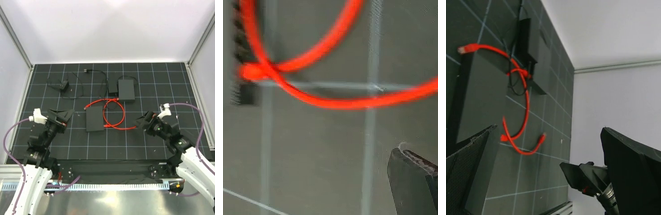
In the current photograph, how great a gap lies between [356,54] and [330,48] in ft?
0.08

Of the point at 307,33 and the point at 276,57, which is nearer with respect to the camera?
the point at 307,33

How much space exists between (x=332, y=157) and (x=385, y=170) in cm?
4.6

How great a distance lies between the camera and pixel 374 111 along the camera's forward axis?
261 mm

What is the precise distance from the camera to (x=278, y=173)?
32.7 centimetres

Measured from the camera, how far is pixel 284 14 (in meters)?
0.32

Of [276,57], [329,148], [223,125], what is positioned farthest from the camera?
[223,125]

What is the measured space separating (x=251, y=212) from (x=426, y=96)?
0.20 m

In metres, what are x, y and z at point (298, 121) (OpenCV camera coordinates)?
(-0.026, 0.011, 0.309)

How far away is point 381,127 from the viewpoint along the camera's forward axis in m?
0.26

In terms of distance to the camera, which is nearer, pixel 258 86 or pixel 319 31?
pixel 319 31

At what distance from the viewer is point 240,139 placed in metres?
0.36

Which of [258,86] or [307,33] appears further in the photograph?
[258,86]

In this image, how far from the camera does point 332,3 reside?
11.15 inches

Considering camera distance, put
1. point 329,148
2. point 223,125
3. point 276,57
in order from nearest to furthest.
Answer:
point 329,148, point 276,57, point 223,125

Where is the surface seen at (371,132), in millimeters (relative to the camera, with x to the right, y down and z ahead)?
(26, 16, 263)

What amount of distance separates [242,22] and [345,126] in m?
0.14

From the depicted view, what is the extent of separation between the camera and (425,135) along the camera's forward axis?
0.777 feet

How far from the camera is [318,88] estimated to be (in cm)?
29.4

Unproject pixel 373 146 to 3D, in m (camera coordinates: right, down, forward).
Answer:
(0.027, 0.026, 0.262)

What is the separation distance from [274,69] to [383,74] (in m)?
0.09

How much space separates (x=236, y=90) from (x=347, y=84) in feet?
0.35

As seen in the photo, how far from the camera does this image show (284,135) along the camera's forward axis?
0.32 metres
